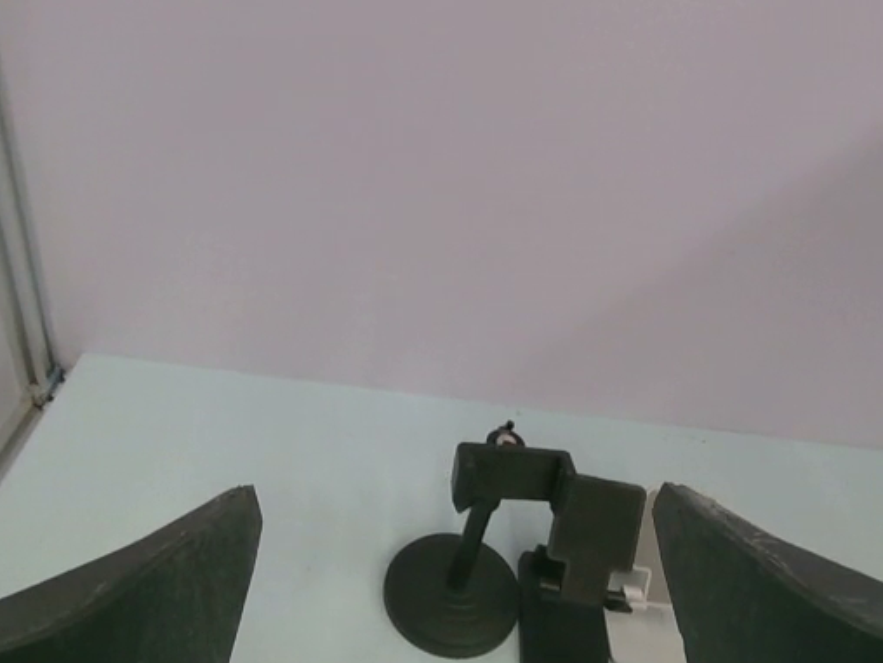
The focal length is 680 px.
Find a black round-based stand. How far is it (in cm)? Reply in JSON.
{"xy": [452, 597], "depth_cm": 53.7}
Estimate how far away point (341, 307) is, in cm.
66.9
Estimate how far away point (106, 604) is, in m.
0.09
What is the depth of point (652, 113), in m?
0.57
